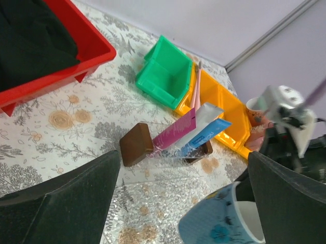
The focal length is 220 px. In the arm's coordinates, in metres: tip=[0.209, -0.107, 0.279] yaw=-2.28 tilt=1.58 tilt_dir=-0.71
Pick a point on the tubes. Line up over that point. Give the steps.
Tubes: at (174, 131)
Where the gripper would land: (62, 236)
Gap right in the picture: about 0.100 m
Gap up in the picture: about 0.169 m
Picture right, in the arm's axes = (cos(yaw), sin(yaw)) = (cos(-2.28), sin(-2.28)) = (-0.651, -0.759)
Picture up, in the arm's axes = (-sin(yaw), cos(yaw)) = (0.759, -0.651)
Move = gap right * picture right + gap up * picture up = 0.100 * (-0.651, -0.759) + 0.169 * (0.759, -0.651) = (0.063, -0.186) m
Goal = tip + move = (0.209, -0.107) + (0.063, -0.186) = (0.272, -0.293) m
Distance to move = sqrt(0.063^2 + (-0.186)^2) = 0.196 m
Already lined up (within 0.02 m)? 0.196 >= 0.02, so no
